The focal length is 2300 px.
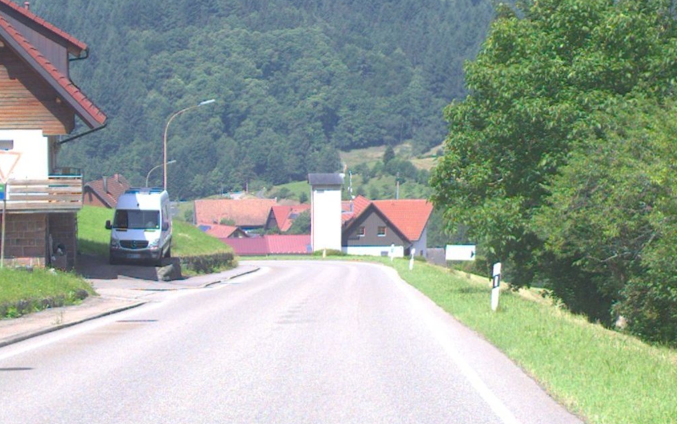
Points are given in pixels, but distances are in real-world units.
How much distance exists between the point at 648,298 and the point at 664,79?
10.0m

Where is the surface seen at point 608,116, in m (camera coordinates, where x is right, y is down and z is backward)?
(6.45, -2.27, -55.12)

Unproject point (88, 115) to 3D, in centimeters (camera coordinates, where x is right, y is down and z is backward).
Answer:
(-842, -324, -7719)

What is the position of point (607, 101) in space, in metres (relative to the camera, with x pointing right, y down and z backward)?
(6.43, -2.62, -55.14)

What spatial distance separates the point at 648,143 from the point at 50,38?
3128 centimetres

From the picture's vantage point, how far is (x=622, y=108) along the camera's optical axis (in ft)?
181

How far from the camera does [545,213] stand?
6263 centimetres

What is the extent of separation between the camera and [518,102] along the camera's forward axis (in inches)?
2291

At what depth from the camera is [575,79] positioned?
56724mm

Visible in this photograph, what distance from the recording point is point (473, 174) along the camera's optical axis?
57.5 m

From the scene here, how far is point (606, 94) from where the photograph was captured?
5528cm

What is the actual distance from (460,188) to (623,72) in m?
4.97

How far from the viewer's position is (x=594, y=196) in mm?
50557

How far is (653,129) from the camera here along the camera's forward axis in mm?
49268

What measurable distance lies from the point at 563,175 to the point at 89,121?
2416 cm

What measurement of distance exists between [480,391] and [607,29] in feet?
117

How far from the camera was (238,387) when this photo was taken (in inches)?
929
